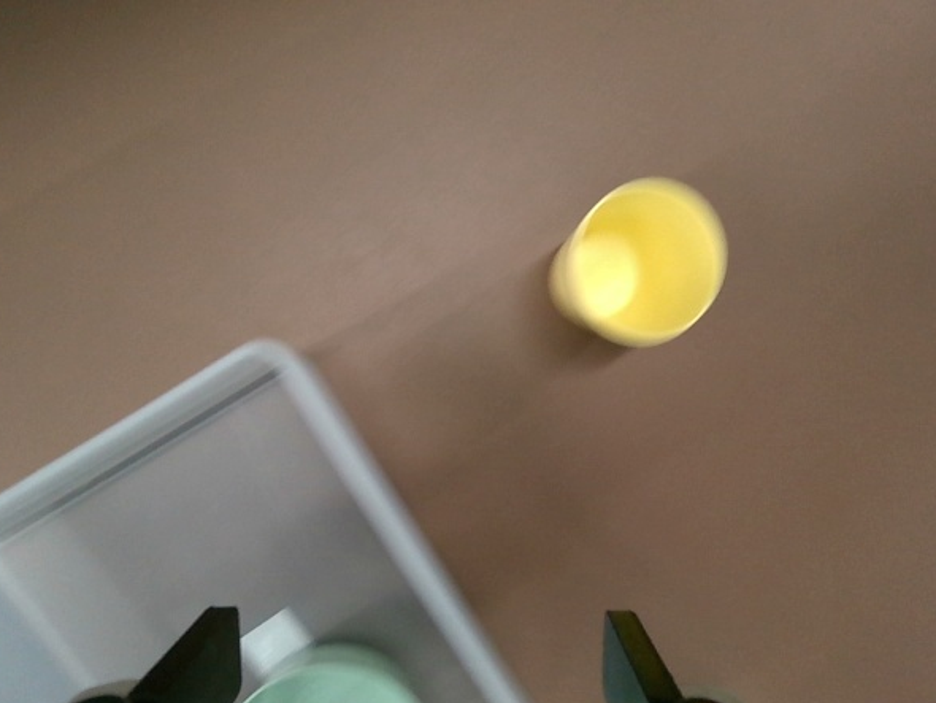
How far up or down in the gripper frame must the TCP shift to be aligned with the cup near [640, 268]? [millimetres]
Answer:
Up 115 mm
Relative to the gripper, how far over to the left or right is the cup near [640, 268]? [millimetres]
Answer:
Right 116 mm
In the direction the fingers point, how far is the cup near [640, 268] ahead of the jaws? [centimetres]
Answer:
21.6 cm
